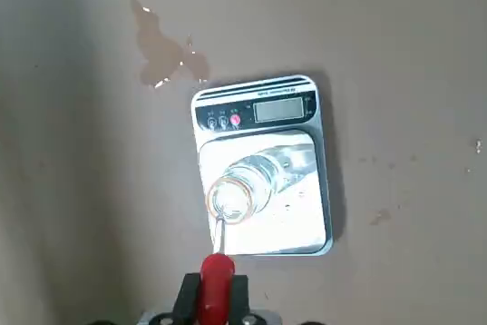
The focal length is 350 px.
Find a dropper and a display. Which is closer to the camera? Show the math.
Dropper: at (215, 299), depth ≈ 13.5 cm
Display: at (278, 111), depth ≈ 38.5 cm
Compare the depths: 13.5 < 38.5
Closer: dropper
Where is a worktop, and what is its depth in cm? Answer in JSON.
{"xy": [416, 294], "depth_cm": 40.2}
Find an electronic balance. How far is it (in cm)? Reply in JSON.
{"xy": [295, 231], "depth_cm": 39.6}
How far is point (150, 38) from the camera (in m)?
0.44
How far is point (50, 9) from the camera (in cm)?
47.2
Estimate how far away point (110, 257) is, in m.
0.53
